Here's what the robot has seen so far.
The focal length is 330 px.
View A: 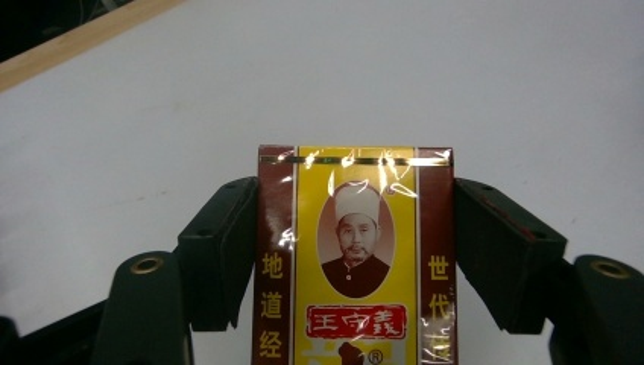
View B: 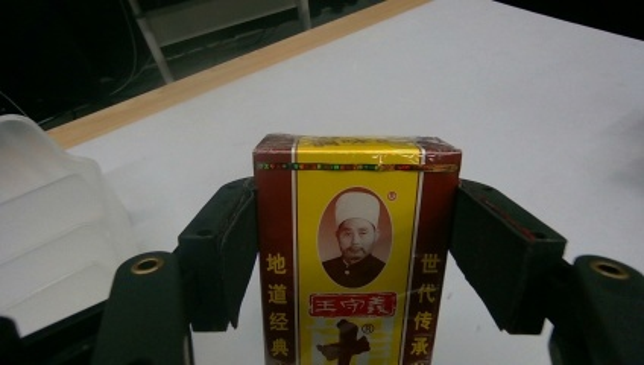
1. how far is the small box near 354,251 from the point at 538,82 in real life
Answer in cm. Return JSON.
{"answer_cm": 34}
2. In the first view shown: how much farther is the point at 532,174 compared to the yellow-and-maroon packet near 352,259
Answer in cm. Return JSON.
{"answer_cm": 7}
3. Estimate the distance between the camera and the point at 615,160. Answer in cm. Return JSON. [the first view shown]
{"answer_cm": 17}
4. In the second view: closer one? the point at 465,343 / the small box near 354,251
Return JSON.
{"answer": "small box near 354,251"}
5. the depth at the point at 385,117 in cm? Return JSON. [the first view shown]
{"answer_cm": 20}
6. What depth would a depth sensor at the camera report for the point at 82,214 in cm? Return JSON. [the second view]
{"answer_cm": 21}
